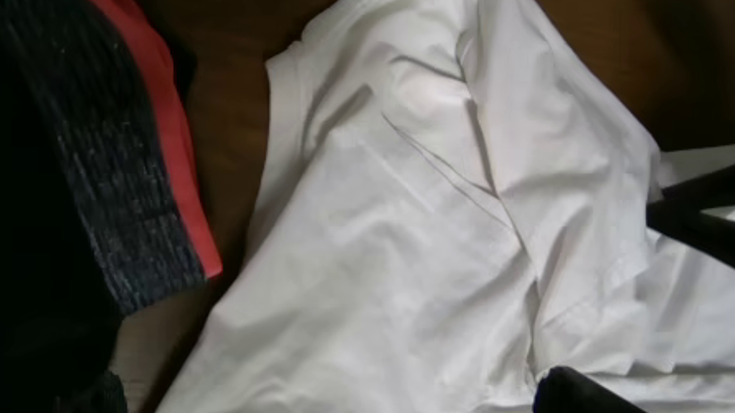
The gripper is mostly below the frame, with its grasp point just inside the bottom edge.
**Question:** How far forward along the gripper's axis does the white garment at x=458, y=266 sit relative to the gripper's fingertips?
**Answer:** 7.7 in.

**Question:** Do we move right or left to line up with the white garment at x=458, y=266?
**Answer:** Right.

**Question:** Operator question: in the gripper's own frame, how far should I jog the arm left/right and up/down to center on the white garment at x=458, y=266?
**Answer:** Right 2.9 in, down 3.8 in.

